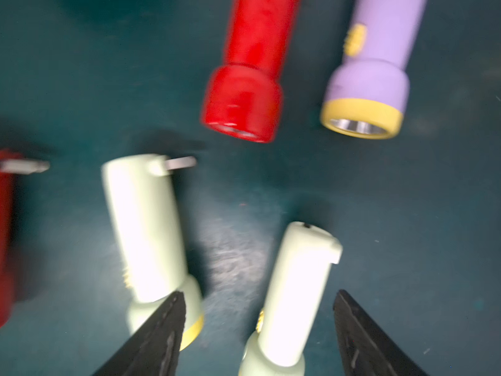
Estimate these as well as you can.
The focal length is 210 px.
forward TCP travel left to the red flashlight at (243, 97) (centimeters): 6.3
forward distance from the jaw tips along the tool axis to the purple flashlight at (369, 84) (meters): 0.070
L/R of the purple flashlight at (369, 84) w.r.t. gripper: right
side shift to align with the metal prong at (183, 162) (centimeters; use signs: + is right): -5.3
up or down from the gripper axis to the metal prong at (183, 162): up
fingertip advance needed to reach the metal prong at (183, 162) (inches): 3.0
